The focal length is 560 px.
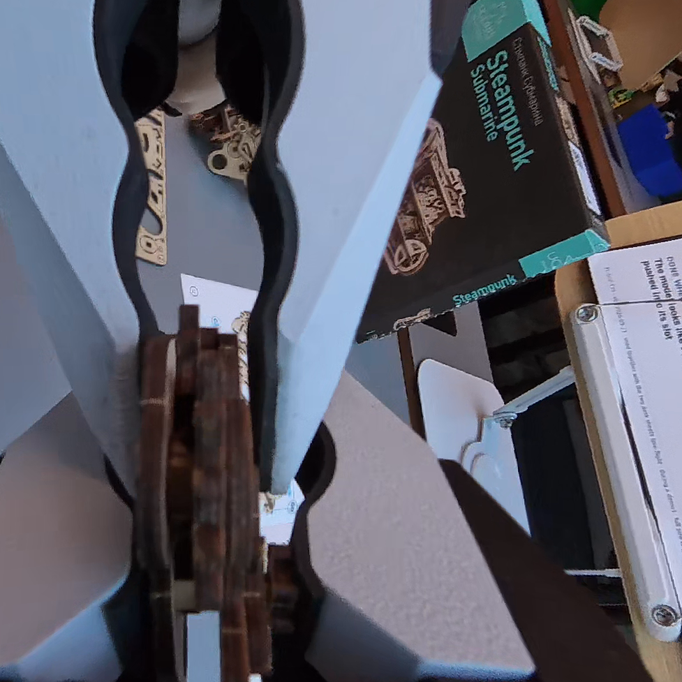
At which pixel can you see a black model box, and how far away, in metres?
[491,182], 0.399 metres

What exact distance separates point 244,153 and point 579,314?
0.829ft

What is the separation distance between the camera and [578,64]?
1.863 metres

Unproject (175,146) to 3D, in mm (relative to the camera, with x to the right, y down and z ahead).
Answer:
(-110, -125, 360)

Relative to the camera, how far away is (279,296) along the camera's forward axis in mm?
78

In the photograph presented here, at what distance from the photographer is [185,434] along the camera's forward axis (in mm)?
69

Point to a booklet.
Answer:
[211,306]

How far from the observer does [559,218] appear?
36.8 cm

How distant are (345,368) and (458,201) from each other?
5.37 inches

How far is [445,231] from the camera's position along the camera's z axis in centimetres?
41.3

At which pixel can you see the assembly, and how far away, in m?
(201, 479), 0.061 m

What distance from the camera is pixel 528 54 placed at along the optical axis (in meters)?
0.399

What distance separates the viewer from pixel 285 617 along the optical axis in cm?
7.4

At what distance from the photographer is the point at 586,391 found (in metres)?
0.427

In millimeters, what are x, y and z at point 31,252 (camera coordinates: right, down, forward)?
(-42, -12, 71)
